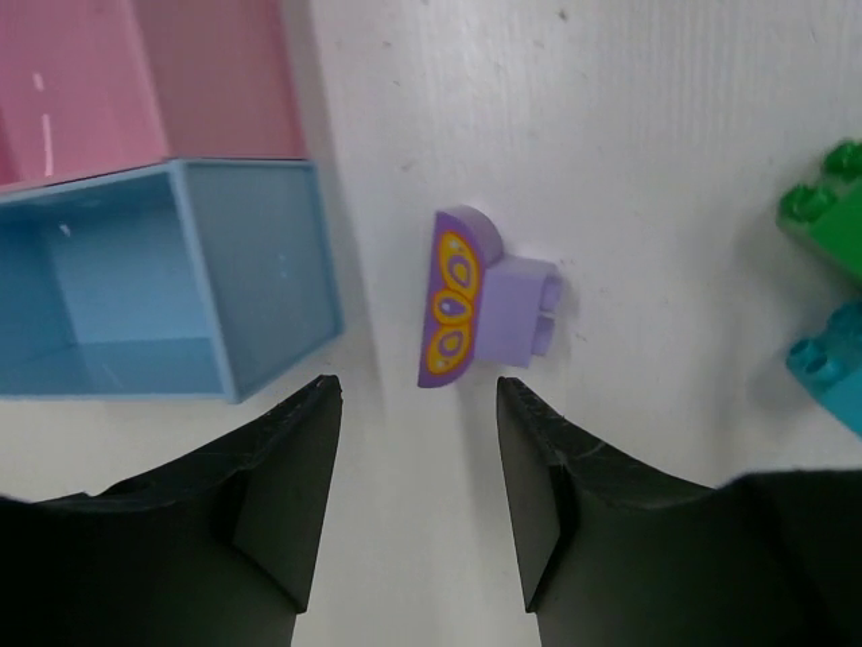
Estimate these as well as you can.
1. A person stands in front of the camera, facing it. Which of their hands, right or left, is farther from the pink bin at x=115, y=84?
Left
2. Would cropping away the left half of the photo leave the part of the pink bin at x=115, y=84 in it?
No
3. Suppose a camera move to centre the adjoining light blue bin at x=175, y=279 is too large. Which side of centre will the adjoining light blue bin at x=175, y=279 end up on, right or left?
Right
